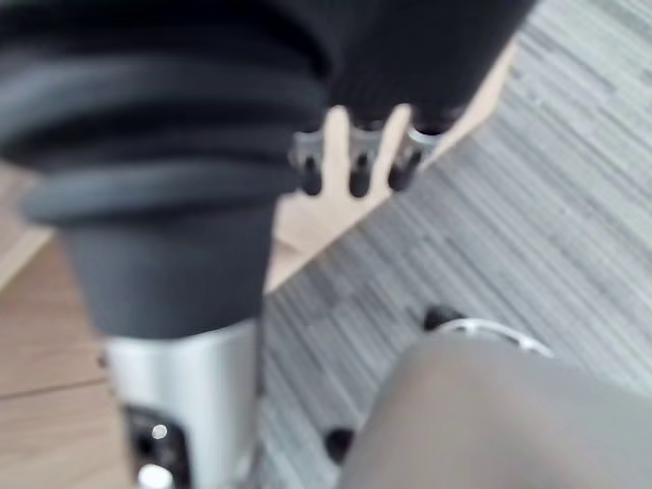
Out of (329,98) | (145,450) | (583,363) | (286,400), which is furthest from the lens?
(286,400)

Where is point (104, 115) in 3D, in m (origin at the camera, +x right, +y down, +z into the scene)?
(-0.029, -0.019, 0.042)

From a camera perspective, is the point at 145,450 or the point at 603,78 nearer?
the point at 145,450

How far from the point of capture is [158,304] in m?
0.052

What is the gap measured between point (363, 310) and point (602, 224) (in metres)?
0.447

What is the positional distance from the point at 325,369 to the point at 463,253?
0.360 m

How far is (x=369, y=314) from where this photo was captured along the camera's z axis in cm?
62.7

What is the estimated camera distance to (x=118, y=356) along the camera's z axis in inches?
2.27

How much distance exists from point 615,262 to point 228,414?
697mm

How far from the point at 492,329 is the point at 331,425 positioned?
0.363 metres

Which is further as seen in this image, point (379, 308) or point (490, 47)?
point (379, 308)

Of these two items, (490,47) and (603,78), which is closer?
(490,47)

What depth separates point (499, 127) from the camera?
0.597 metres

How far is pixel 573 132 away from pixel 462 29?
68.1cm

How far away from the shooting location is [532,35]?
60.3 cm

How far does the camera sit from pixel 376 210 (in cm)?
64.8

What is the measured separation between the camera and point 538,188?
565 millimetres

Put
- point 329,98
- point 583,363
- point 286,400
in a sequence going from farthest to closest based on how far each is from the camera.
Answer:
point 286,400 → point 583,363 → point 329,98

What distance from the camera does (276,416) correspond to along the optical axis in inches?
25.78

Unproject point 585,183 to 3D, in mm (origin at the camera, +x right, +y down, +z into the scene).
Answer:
(478, -128, 546)

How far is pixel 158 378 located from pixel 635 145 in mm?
784

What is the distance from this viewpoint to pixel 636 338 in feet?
1.644

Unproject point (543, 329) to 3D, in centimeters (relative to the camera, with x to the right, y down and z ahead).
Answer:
(39.8, 13.0, 54.0)
